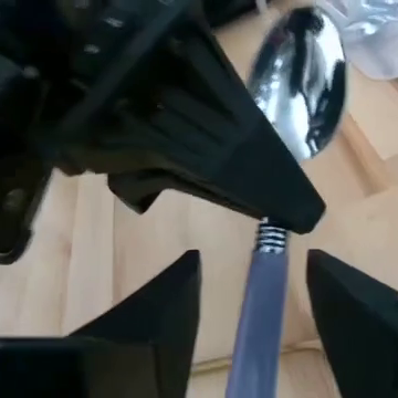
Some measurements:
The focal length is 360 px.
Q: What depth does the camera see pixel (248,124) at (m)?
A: 0.114 meters
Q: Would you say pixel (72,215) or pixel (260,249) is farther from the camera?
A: pixel (72,215)
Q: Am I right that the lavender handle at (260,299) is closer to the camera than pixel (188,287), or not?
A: no
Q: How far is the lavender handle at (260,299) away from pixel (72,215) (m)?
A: 0.304 meters
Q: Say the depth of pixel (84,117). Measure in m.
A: 0.101 meters
